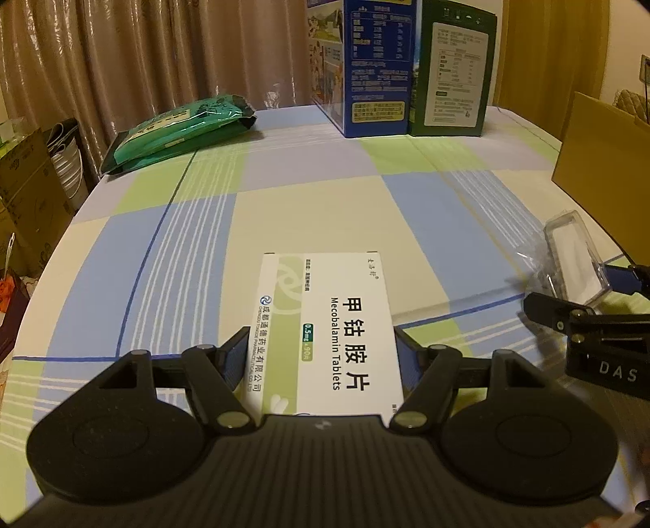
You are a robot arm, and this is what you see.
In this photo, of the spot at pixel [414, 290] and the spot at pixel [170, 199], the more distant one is the spot at pixel [170, 199].
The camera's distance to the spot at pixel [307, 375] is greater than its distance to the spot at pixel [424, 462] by 2.9 inches.
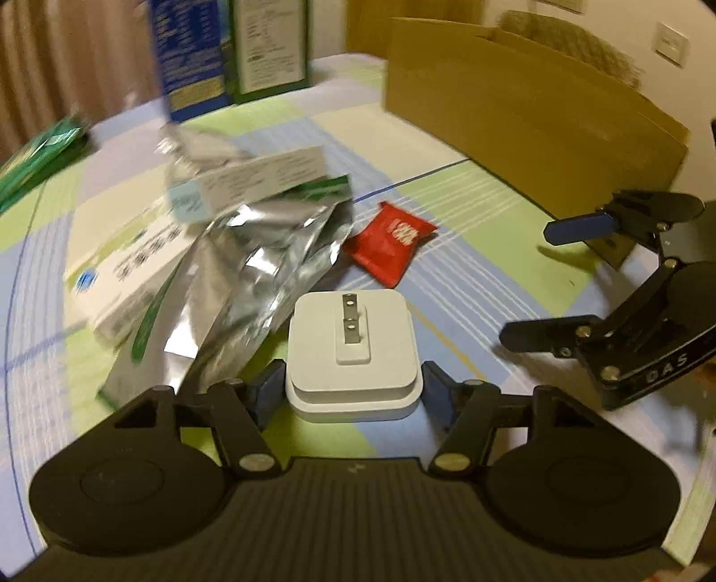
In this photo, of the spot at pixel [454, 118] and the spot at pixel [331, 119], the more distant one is the spot at pixel [331, 119].
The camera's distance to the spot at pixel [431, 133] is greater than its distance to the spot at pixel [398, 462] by 11.2 inches.
